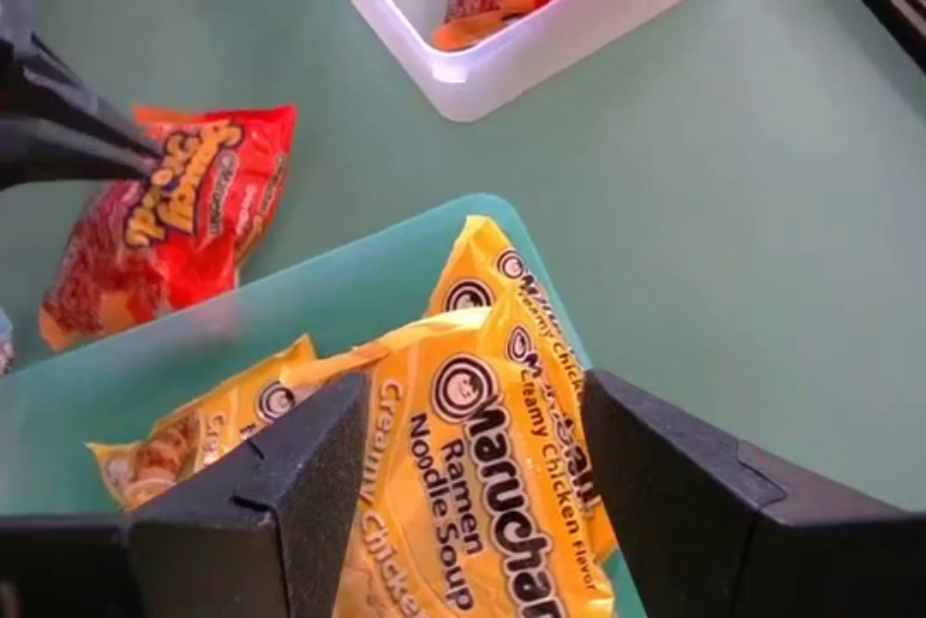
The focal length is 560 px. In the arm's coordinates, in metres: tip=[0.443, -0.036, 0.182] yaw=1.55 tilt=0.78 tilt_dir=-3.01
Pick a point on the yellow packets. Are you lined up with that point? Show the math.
Yellow packets: at (474, 431)
Going straight down, the gripper lands at: (503, 467)
Error right in the image ≈ -0.010 m
Error up in the image ≈ 0.012 m
Image right, in the arm's axes = (cos(yaw), sin(yaw)) = (cos(1.55), sin(1.55)) = (0.021, 1.000)
Image up, in the arm's axes = (-sin(yaw), cos(yaw)) = (-1.000, 0.021)
Move = error right × image right + error up × image up = -0.010 × (0.021, 1.000) + 0.012 × (-1.000, 0.021) = (-0.012, -0.010) m
Target = tip + move = (0.443, -0.036) + (-0.012, -0.010) = (0.431, -0.046) m
Distance to move = √((-0.012)² + (-0.010)²) = 0.016 m
Lined up (within 0.02 m)? 0.016 < 0.02, so yes
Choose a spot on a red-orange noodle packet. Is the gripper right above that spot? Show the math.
Red-orange noodle packet: at (174, 191)
Going straight down, the gripper lands at: (503, 467)
Error right in the image ≈ -0.174 m
Error up in the image ≈ 0.153 m
Image right, in the arm's axes = (cos(yaw), sin(yaw)) = (cos(1.55), sin(1.55)) = (0.021, 1.000)
Image up, in the arm's axes = (-sin(yaw), cos(yaw)) = (-1.000, 0.021)
Move = error right × image right + error up × image up = -0.174 × (0.021, 1.000) + 0.153 × (-1.000, 0.021) = (-0.157, -0.171) m
Target = tip + move = (0.443, -0.036) + (-0.157, -0.171) = (0.286, -0.207) m
Distance to move = √((-0.157)² + (-0.171)²) = 0.232 m
Lined up (within 0.02 m)? 0.232 ≥ 0.02, so no
